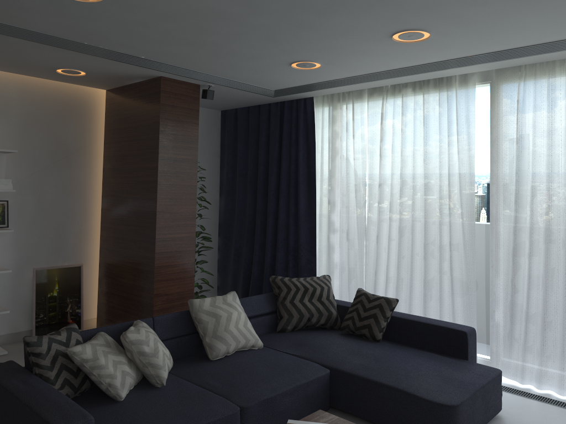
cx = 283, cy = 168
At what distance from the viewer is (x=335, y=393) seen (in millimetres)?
3308

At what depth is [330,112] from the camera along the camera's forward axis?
5.30m

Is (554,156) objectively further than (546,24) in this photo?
Yes

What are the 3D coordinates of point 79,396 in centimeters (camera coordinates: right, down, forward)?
(-115, 129, 276)

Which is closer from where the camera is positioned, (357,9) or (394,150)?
(357,9)

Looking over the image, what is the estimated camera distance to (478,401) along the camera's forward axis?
3.02 metres

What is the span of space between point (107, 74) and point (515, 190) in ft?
12.1

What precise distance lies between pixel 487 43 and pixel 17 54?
3594 millimetres

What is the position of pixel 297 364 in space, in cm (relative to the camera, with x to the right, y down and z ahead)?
(10, 135, 336)

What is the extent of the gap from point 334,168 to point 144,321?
2664mm

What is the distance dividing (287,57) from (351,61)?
52 cm

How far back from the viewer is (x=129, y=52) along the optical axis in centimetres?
379

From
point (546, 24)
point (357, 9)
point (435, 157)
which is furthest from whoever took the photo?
point (435, 157)

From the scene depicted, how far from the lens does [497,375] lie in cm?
328

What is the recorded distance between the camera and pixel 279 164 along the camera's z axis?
5.75 m

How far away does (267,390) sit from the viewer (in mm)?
2930

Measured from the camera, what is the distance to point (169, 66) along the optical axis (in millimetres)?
4180

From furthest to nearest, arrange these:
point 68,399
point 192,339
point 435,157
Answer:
1. point 435,157
2. point 192,339
3. point 68,399

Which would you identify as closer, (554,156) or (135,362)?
(135,362)

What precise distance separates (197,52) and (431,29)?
1731 millimetres

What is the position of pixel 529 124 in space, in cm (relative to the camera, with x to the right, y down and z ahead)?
(200, -36, 395)

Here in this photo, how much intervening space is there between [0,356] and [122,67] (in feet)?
9.03

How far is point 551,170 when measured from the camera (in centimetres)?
376
